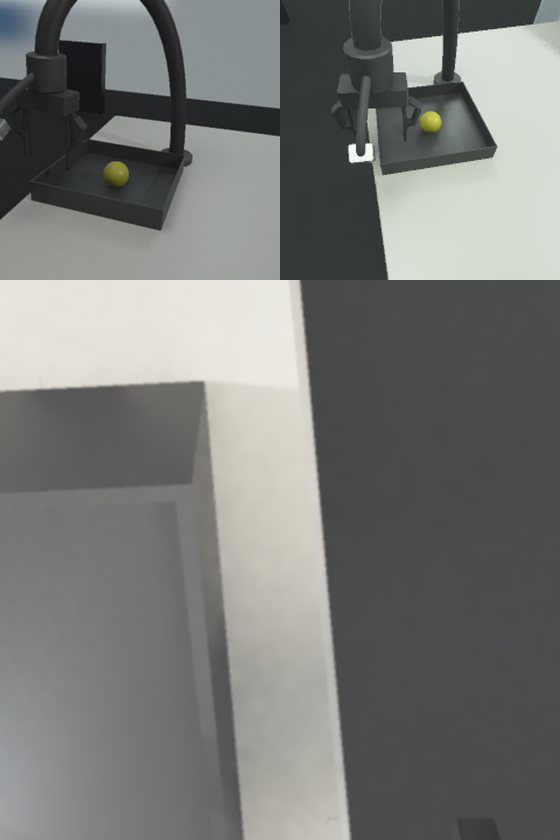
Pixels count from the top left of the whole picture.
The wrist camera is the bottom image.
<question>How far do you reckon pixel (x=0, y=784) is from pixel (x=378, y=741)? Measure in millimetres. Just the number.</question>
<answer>1090</answer>
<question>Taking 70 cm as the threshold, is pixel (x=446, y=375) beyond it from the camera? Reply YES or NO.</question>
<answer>YES</answer>
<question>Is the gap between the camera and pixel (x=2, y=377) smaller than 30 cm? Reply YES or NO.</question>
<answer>YES</answer>
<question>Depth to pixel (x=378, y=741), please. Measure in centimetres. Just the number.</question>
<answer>126.3</answer>
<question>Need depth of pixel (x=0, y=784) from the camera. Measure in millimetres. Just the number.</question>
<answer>212</answer>
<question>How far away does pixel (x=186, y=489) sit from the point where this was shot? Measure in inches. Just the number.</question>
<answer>5.0</answer>
